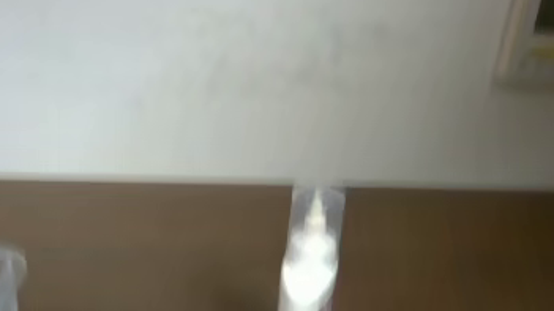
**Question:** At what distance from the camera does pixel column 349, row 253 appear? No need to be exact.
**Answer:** 50 centimetres

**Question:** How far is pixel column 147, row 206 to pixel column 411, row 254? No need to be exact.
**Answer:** 28 centimetres

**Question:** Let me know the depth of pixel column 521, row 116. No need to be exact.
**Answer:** 65 centimetres

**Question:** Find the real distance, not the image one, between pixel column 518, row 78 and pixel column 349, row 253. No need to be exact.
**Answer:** 31 centimetres

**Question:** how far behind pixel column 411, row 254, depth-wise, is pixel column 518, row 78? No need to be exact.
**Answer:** 12 centimetres

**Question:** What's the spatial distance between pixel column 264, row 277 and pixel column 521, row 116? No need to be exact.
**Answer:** 40 centimetres

